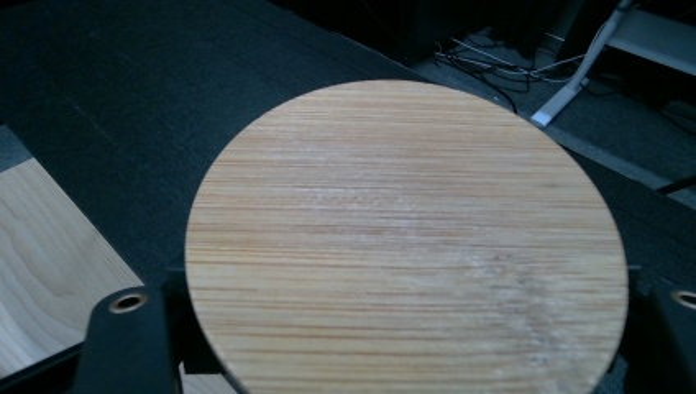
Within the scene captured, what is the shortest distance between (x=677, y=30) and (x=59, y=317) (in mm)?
2223

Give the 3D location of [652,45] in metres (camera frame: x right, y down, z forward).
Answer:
(1.276, -0.638, 1.476)

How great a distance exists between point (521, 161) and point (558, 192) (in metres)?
0.011

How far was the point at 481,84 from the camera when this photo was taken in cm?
185.0

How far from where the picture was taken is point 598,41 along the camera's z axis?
62.04 inches

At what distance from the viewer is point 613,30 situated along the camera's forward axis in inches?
59.93

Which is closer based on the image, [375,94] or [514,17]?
[375,94]

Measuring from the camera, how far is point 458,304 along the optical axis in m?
0.064

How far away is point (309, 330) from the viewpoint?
0.061 meters

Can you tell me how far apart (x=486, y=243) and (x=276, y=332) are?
4.3cm

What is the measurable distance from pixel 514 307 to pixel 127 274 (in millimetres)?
448

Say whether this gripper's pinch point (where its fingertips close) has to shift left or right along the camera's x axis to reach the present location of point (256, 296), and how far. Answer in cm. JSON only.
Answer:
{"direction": "left", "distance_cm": 2.5}

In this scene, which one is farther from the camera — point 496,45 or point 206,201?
point 496,45

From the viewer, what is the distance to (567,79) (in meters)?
1.906

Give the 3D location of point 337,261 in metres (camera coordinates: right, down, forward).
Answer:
(-0.002, 0.012, 0.068)

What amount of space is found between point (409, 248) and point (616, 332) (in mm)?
39

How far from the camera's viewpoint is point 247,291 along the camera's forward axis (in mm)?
65

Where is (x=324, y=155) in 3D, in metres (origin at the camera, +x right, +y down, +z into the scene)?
(-0.005, -0.010, 0.082)

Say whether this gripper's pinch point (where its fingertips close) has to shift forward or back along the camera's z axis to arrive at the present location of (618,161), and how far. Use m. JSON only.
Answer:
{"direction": "forward", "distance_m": 1.434}

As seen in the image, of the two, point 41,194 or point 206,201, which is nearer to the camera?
point 206,201

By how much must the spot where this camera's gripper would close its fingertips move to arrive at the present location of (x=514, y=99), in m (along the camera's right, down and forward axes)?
(0.837, -0.505, 1.672)

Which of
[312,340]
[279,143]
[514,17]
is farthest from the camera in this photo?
[514,17]

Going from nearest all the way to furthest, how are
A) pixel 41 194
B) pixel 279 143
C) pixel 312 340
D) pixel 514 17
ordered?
pixel 312 340, pixel 279 143, pixel 41 194, pixel 514 17

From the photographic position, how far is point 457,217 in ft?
0.243

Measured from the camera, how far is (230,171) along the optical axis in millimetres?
79

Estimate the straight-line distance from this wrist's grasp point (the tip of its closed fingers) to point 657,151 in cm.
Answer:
205.7

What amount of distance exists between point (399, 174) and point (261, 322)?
42mm
